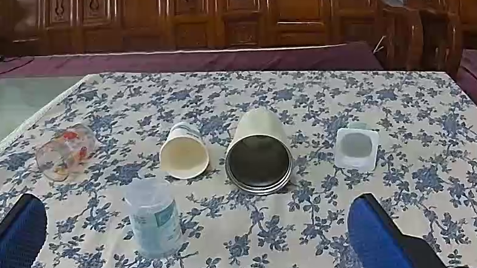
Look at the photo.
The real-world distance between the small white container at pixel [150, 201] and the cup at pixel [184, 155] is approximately seventeen centimetres.
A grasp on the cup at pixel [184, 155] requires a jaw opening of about seven centimetres.
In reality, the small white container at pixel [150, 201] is five centimetres wide.
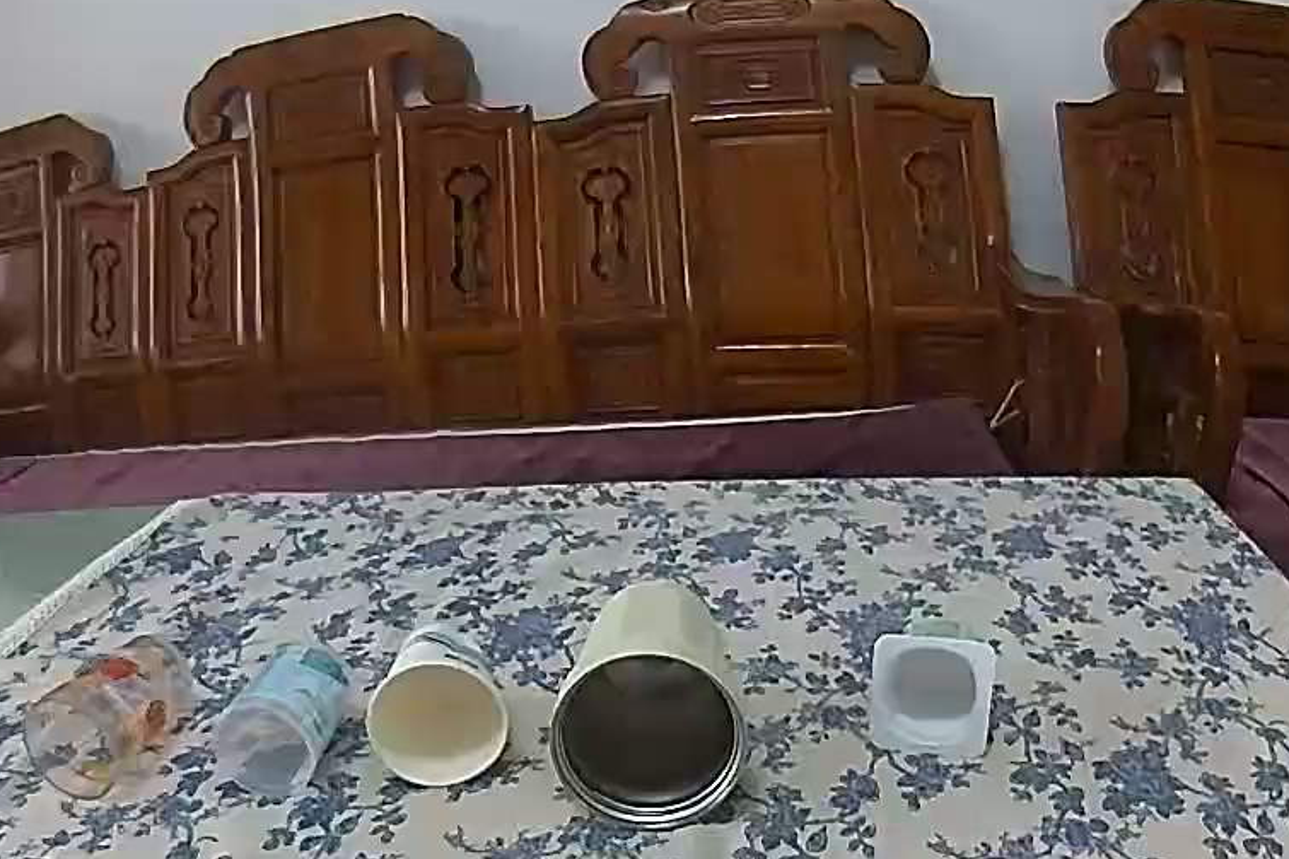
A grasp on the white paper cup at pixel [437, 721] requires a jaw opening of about seven centimetres.
